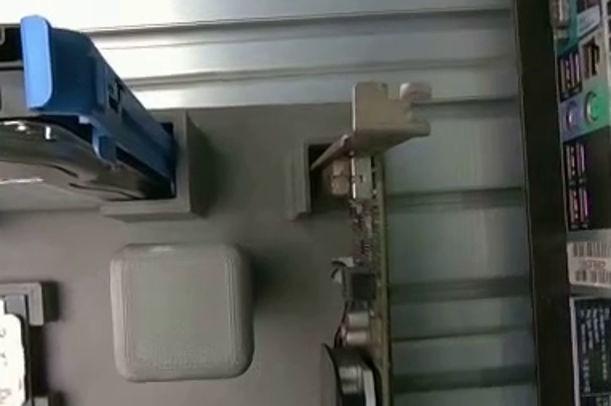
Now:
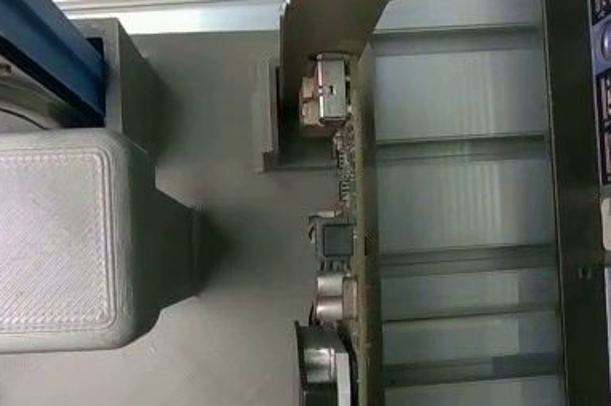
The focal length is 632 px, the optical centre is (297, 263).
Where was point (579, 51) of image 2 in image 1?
[549, 123]
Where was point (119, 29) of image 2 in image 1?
[185, 116]
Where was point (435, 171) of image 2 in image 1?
[433, 218]
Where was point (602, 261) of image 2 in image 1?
[567, 292]
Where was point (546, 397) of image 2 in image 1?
[523, 400]
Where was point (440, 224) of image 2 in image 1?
[438, 261]
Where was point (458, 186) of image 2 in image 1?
[452, 229]
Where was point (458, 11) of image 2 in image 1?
[451, 87]
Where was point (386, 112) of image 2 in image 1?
[395, 171]
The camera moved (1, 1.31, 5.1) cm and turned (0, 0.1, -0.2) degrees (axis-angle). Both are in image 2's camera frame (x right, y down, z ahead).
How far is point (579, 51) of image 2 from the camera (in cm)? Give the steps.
Same point in image 1: (549, 123)
Lens distortion: small
With the camera's turn undone = (549, 123) rotated by (0, -0.1, 0.2) degrees = (548, 124)
Disparity in y = 124 - 51 = 73 px
Pixels from centre = 124 - 263 = -139 px
Depth = (focal length × move down - pixels from centre × move ahead) / disparity = (632 × 1.31 - (-139) × 5.1) / 73 = (827.92 - (-708.9)) / 73 = 1536.82 / 73 = 21.1 cm
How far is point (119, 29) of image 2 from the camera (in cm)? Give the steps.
Same point in image 1: (185, 116)
Lens distortion: small
With the camera's turn undone = (185, 116) rotated by (0, -0.1, 0.2) degrees = (184, 116)
Disparity in y = 116 - 29 = 87 px
Pixels from centre = 116 - 263 = -147 px
Depth = (focal length × move down - pixels from centre × move ahead) / disparity = (632 × 1.31 - (-147) × 5.1) / 87 = (827.92 - (-749.7)) / 87 = 1577.62 / 87 = 18.1 cm
